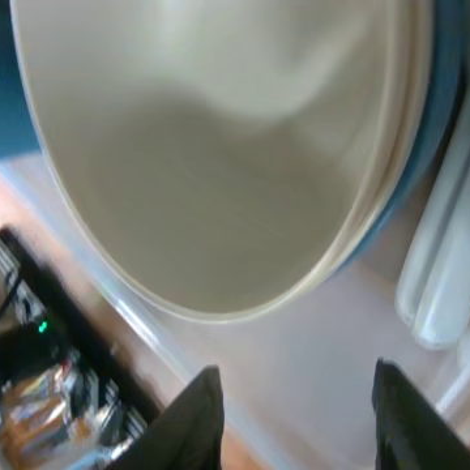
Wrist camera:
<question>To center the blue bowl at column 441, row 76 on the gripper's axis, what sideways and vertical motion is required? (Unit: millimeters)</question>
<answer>40 millimeters right / 63 millimeters up.</answer>
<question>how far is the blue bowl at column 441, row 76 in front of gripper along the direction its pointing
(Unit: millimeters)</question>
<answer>About 46 millimeters.</answer>
